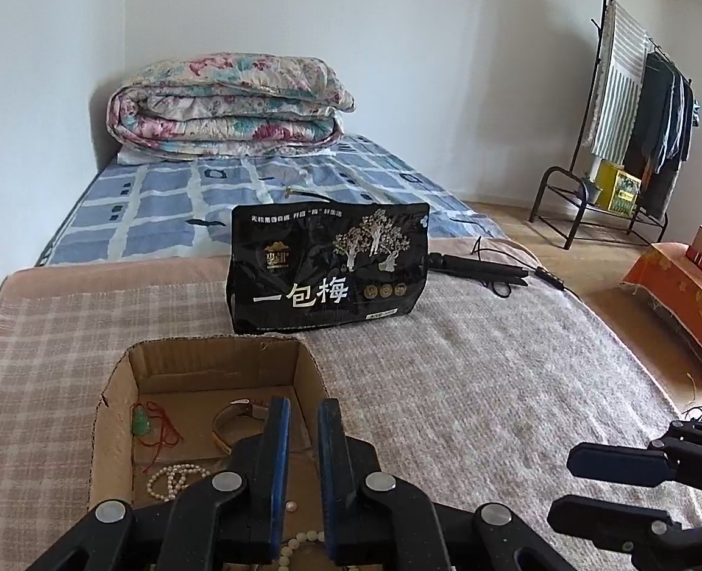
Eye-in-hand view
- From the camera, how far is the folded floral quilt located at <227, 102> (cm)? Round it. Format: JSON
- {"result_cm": 96}
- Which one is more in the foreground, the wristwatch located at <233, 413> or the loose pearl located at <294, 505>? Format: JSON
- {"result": "loose pearl"}
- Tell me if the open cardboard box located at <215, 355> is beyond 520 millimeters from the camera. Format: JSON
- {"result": false}
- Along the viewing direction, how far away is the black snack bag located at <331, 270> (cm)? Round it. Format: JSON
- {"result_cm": 42}
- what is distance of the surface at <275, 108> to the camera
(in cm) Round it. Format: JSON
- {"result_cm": 102}
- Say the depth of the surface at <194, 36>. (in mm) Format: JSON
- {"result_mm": 1150}
